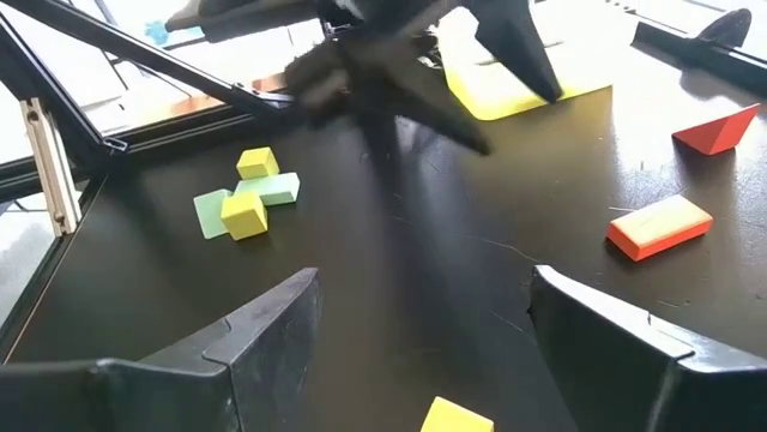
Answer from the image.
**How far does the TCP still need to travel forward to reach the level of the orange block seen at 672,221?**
157 millimeters

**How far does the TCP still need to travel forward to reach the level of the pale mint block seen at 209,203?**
259 millimeters

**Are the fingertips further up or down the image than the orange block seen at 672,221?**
Down

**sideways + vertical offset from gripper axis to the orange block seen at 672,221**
Right 186 millimeters, down 41 millimeters

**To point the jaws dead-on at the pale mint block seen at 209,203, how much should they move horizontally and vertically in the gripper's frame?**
Left 186 millimeters, down 63 millimeters

